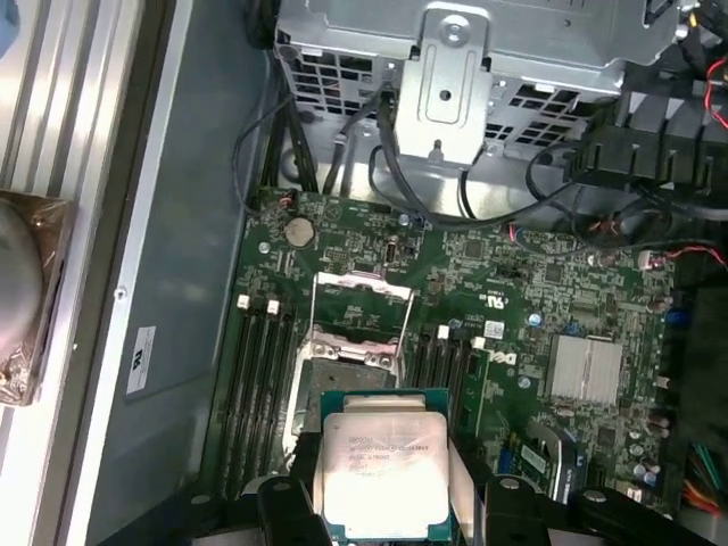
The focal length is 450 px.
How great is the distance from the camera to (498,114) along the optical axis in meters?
0.290

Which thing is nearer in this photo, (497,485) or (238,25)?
(497,485)

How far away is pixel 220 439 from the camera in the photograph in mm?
309

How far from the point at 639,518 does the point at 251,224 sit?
27.9cm

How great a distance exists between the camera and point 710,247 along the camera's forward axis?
279mm

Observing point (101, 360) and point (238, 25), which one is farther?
point (238, 25)

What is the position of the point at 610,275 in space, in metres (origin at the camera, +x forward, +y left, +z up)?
(0.315, -0.175, 0.002)

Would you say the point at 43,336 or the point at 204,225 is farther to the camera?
the point at 43,336

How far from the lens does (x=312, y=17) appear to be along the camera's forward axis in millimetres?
248

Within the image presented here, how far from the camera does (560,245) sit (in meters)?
0.318

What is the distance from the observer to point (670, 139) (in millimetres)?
246

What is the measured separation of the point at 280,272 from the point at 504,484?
234 mm

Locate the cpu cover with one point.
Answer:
(362, 282)

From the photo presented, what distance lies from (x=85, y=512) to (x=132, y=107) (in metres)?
0.154

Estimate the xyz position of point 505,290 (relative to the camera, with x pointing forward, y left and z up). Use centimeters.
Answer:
(31.6, -10.1, -0.9)

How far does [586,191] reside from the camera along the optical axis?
0.320m

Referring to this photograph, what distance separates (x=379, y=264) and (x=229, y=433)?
157 millimetres

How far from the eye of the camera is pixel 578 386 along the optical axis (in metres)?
0.300

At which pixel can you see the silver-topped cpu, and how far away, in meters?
[386, 473], 0.147 meters
